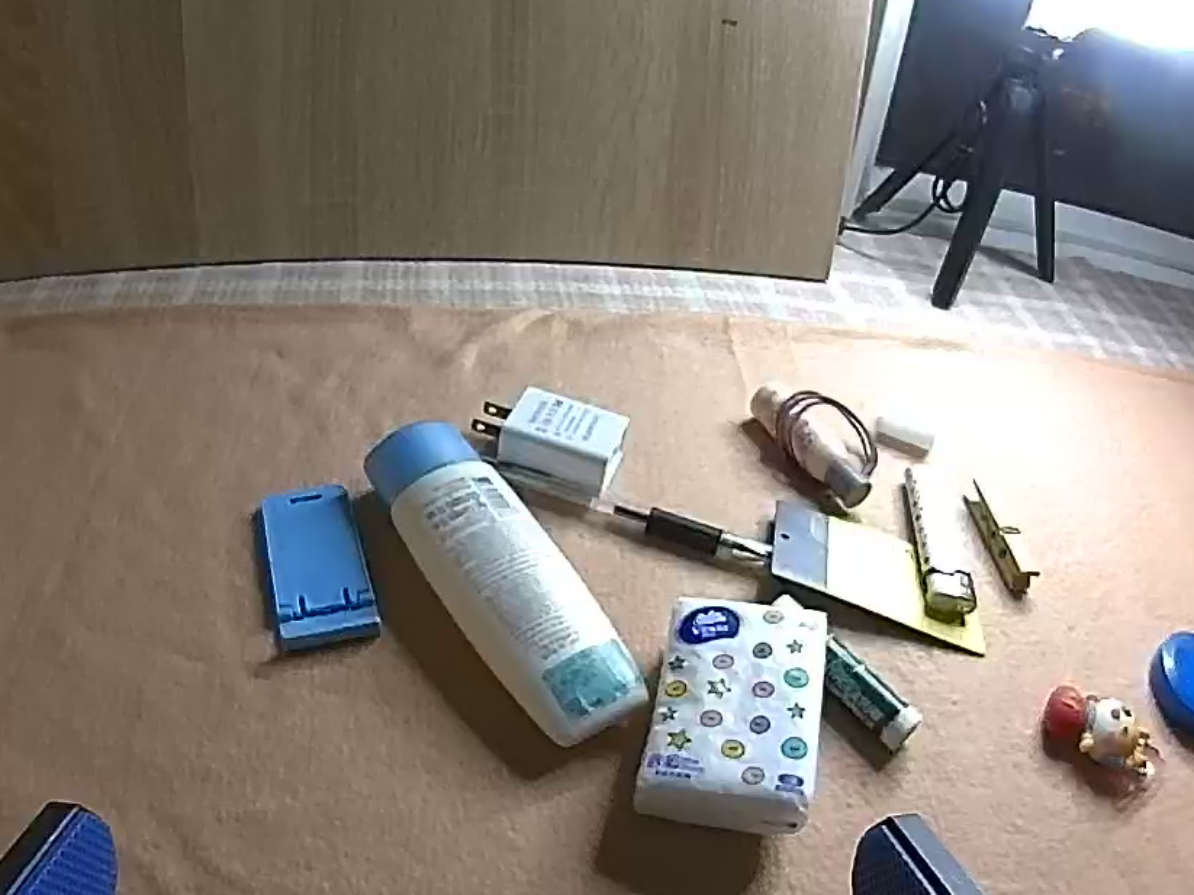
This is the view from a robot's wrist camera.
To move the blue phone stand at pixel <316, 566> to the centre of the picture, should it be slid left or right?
Right
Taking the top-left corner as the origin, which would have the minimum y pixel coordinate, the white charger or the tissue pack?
The white charger
